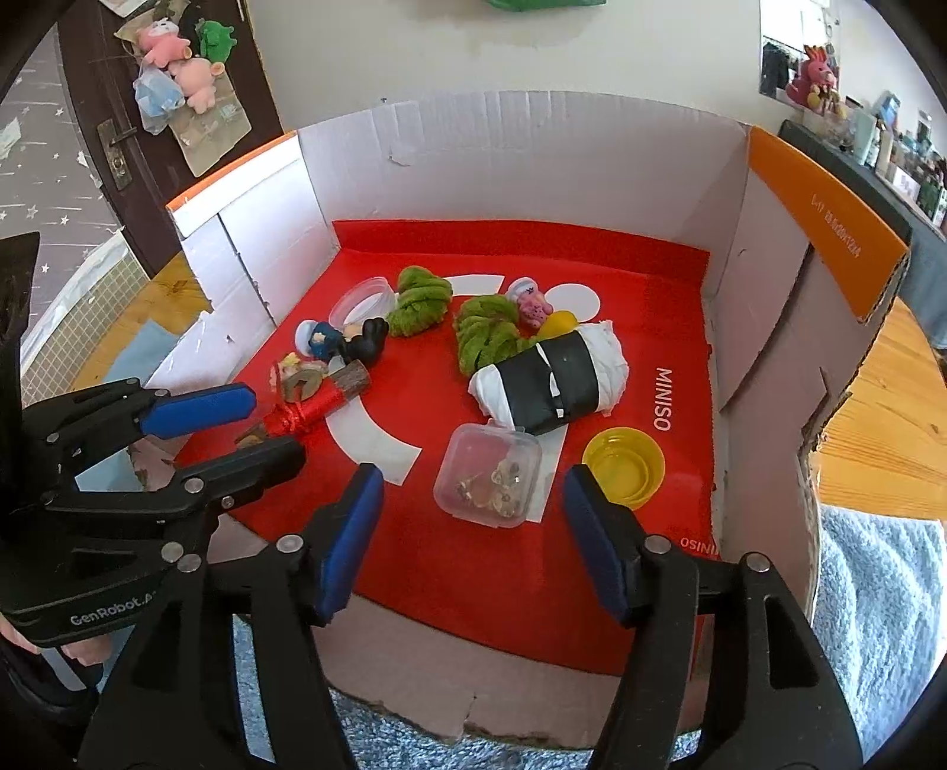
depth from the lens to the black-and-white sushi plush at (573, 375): 137 mm
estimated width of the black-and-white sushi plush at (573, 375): 33 mm
